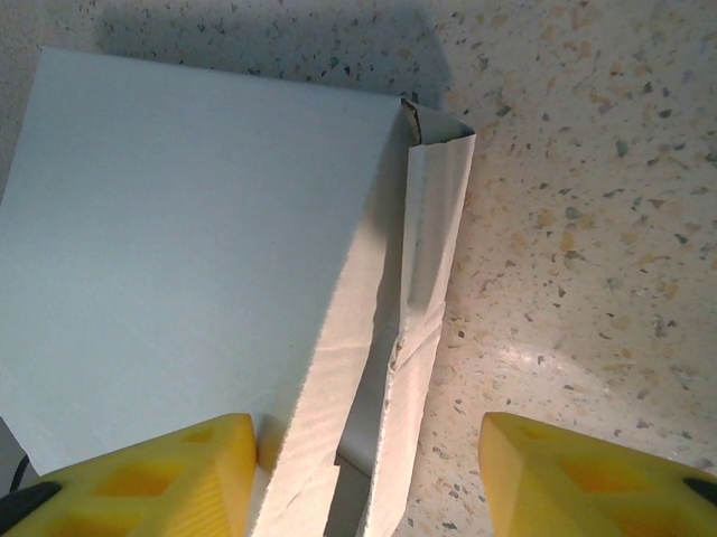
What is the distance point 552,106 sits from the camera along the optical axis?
0.303ft

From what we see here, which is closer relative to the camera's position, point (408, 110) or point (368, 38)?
point (408, 110)

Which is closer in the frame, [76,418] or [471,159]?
[471,159]

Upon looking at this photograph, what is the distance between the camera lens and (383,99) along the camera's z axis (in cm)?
8.5

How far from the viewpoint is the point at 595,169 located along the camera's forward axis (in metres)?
0.090

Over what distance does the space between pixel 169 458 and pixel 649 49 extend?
11.1cm

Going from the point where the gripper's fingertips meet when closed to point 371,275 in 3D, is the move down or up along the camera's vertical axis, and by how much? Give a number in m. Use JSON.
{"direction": "up", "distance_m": 0.034}

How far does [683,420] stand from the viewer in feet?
0.301

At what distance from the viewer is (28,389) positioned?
167 millimetres

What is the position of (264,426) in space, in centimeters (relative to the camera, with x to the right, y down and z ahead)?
(-2.1, 3.3, 9.5)

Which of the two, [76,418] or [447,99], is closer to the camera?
[447,99]

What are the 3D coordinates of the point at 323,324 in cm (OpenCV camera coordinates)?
(-0.7, 1.0, 8.8)

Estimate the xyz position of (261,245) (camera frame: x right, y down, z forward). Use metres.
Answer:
(-0.022, -0.006, 0.100)

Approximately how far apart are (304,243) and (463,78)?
0.055m

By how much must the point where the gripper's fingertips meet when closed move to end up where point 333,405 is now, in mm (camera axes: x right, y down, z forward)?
(-8, -4, 7)

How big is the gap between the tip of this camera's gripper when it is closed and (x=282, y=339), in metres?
0.027

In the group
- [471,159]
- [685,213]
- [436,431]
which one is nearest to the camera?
[685,213]

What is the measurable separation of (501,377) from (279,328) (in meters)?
0.062

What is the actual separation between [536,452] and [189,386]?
0.271ft

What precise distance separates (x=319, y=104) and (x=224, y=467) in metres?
0.073

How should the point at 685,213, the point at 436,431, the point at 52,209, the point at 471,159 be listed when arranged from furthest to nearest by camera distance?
1. the point at 52,209
2. the point at 436,431
3. the point at 471,159
4. the point at 685,213

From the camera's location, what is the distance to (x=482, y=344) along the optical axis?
11.9 centimetres

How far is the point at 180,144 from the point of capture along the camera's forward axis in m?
0.120

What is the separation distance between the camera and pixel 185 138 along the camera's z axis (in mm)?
119

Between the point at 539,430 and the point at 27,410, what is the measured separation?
18.4 cm

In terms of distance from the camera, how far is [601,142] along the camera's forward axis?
88 millimetres

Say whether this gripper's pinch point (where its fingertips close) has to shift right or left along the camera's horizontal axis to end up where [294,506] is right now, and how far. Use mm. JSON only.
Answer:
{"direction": "left", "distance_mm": 17}
